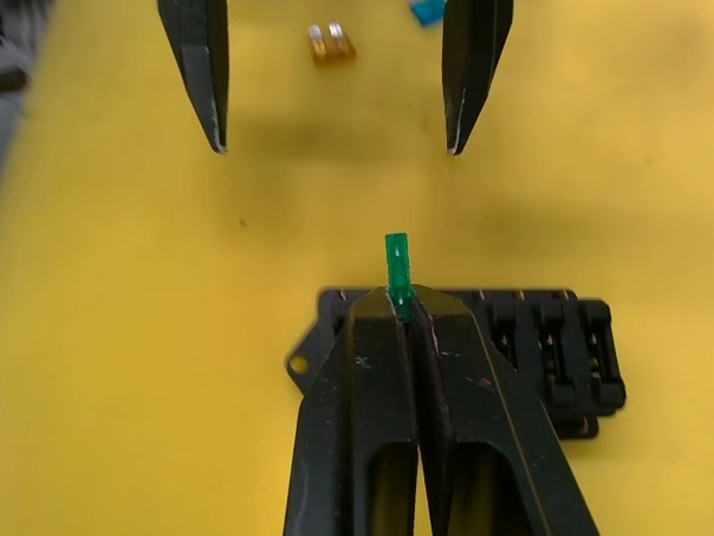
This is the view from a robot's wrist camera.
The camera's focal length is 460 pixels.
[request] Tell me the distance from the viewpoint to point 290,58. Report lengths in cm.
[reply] 19.6 centimeters
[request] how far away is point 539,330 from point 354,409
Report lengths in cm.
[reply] 9.4 centimeters
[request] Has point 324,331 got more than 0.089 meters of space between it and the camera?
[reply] Yes
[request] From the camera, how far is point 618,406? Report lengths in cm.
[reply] 13.0 centimeters
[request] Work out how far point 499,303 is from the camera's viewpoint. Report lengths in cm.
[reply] 14.0 centimeters
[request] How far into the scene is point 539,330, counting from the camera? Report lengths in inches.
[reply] 5.4 inches
